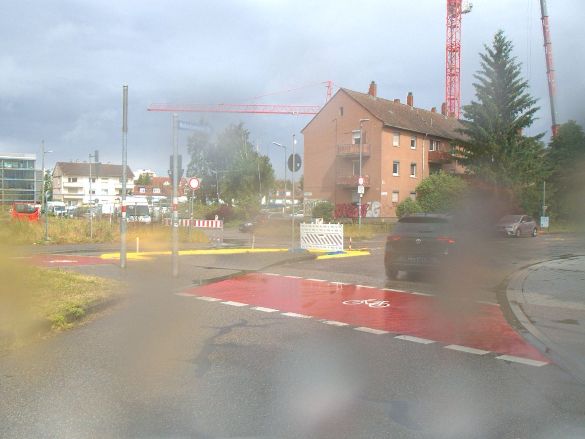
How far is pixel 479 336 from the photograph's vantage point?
8015mm

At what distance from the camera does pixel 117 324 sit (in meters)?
8.04

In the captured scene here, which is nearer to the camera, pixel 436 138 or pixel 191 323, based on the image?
pixel 191 323

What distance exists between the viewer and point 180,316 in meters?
8.94

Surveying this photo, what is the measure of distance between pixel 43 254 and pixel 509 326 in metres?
17.5

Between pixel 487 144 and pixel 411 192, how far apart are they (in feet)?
27.8

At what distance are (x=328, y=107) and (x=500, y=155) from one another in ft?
56.9

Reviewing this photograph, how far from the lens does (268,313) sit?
9419 millimetres

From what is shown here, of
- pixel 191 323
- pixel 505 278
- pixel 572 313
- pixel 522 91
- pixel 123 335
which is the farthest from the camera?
pixel 522 91

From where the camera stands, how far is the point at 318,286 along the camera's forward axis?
12.8 metres

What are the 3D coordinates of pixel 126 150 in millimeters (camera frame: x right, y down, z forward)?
(-4368, -1740, 16144)

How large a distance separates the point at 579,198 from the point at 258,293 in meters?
75.3

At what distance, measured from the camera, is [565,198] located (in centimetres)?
7749

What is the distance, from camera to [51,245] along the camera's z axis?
80.0 feet

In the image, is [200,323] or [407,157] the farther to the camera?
[407,157]

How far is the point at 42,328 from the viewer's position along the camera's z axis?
291 inches

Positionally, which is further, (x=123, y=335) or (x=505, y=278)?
(x=505, y=278)

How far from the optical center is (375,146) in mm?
58879

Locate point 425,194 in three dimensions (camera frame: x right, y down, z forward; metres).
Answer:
(12.73, -2.32, 59.94)

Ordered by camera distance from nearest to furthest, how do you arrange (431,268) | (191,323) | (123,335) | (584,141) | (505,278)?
(123,335)
(191,323)
(431,268)
(505,278)
(584,141)

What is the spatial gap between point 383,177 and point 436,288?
46122 millimetres

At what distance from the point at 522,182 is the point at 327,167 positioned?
19.0 metres

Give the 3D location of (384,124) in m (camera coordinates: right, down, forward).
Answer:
(8.61, -8.51, 58.32)
